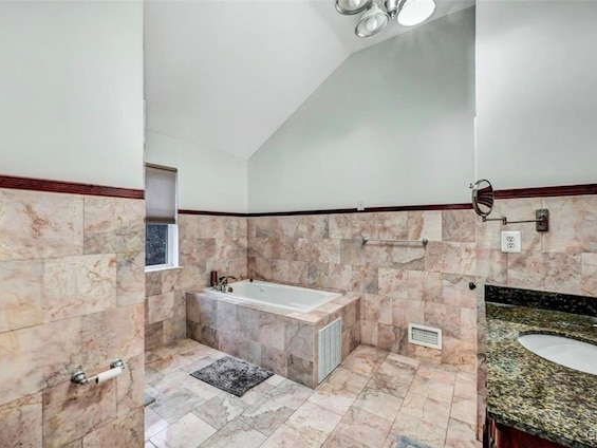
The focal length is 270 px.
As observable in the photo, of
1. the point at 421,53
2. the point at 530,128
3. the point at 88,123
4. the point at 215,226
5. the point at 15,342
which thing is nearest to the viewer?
the point at 15,342

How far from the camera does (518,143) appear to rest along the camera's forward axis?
1631 mm

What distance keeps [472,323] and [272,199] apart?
2.69m

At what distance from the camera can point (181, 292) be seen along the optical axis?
3157 mm

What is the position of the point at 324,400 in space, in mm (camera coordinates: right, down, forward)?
(197, 1368, 2097)

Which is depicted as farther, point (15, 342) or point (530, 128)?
point (530, 128)

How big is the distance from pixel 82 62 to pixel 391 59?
9.67ft

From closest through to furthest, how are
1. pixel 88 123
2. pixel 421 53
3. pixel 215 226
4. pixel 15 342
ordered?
1. pixel 15 342
2. pixel 88 123
3. pixel 421 53
4. pixel 215 226

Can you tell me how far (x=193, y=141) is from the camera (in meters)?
3.32

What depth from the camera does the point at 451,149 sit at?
2690 mm

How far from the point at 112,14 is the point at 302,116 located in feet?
8.55

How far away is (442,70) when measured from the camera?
2.75 meters

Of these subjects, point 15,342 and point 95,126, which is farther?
point 95,126

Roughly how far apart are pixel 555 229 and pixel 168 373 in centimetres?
304

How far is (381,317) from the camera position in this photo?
2972 millimetres

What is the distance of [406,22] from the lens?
2282mm

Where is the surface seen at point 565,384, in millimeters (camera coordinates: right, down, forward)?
(758, 456, 809)

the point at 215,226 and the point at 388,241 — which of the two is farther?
the point at 215,226

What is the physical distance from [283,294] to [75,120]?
2851 mm

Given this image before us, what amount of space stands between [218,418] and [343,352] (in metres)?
1.34

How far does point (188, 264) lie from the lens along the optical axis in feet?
10.6

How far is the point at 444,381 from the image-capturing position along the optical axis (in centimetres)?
239

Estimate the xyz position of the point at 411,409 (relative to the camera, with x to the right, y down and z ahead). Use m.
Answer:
(0.82, 1.36, 2.03)
